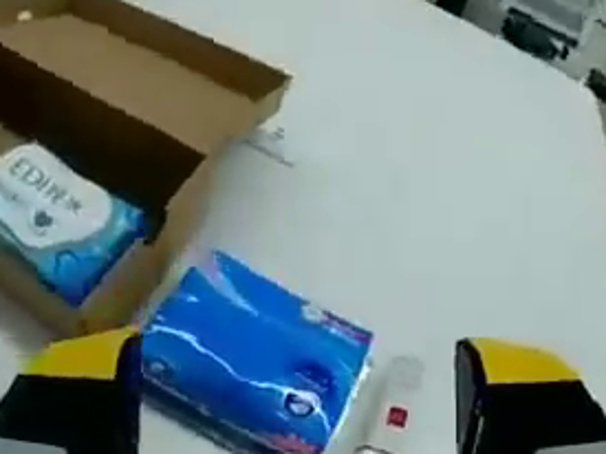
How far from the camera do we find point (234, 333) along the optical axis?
0.931ft

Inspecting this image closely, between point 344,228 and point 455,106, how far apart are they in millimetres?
317

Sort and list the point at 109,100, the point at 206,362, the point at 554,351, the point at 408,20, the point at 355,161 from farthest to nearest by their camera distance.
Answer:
the point at 408,20
the point at 355,161
the point at 554,351
the point at 109,100
the point at 206,362

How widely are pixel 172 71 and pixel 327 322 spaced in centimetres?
29.7

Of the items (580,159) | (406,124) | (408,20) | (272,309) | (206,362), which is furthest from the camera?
(408,20)

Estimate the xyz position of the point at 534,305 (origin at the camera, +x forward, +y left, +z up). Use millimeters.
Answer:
(450, -243, -92)

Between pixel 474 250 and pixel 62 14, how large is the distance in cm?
54.1

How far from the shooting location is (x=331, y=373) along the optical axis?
0.937 ft

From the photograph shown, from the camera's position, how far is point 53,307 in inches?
9.99

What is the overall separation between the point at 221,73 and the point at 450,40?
52.4 cm

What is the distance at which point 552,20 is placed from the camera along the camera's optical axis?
1.915 m

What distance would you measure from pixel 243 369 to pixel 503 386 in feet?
0.678

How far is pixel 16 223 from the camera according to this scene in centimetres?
28.4

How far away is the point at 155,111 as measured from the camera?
0.354 metres

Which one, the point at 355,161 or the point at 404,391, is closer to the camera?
the point at 404,391

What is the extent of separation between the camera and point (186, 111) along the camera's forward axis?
37.9 centimetres

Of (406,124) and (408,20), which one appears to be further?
(408,20)

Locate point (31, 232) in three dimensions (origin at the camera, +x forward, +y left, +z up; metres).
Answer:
(0.283, 0.185, -0.011)

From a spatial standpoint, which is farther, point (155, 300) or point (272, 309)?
point (155, 300)

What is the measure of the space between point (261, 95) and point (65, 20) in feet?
0.823

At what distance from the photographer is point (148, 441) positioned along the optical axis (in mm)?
286

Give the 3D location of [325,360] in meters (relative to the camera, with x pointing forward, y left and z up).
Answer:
(0.290, -0.014, -0.086)

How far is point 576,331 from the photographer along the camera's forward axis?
44.2 cm
